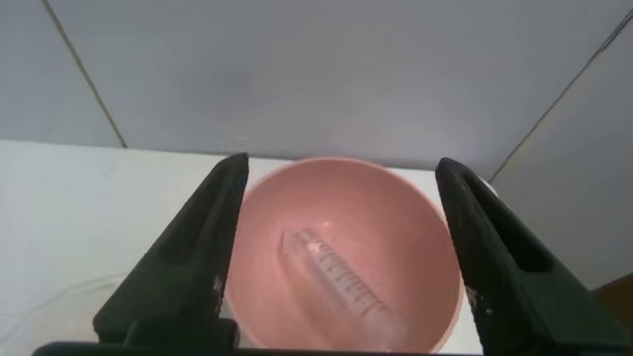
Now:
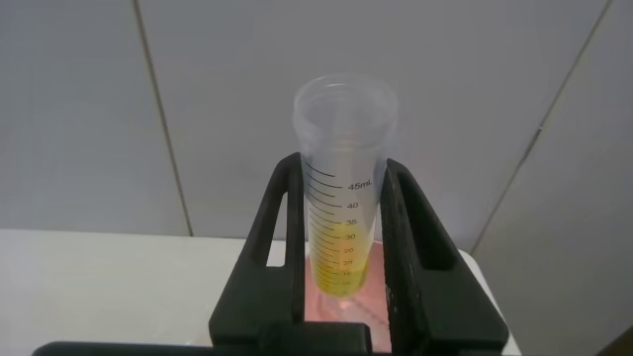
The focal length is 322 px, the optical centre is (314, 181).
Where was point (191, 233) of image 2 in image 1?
[124, 145]
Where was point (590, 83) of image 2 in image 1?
out of view
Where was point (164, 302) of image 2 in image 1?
[77, 233]
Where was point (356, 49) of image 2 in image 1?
out of view
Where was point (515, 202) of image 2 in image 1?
[568, 112]
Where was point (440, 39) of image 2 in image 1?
out of view
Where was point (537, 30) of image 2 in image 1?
out of view
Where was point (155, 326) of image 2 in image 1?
[61, 266]
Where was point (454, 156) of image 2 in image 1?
[496, 34]
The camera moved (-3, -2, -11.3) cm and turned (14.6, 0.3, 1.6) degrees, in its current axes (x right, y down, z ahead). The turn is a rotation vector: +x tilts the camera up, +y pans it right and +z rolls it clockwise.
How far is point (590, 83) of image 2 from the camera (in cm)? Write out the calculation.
Match in image 1: out of view, so can't triangulate
Depth by eye ≈ 31.2 cm
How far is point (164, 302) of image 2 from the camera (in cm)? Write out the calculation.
Match in image 1: (77, 233)
Lens distortion: small
Without the rotation = (77, 233) rotated by (-14.6, -0.3, -1.6) degrees = (58, 331)
Parallax in x = 58 − 164 = -106 px
Pixels from centre = 58 − 314 = -256 px
Depth = (focal length × move right − pixels from centre × move ahead) ÷ parallax = (322 × (-3) − (-256) × (-11.3)) ÷ (-106) = (-966 − 2892.8) ÷ (-106) = -3858.8 ÷ (-106) = 36.4 cm
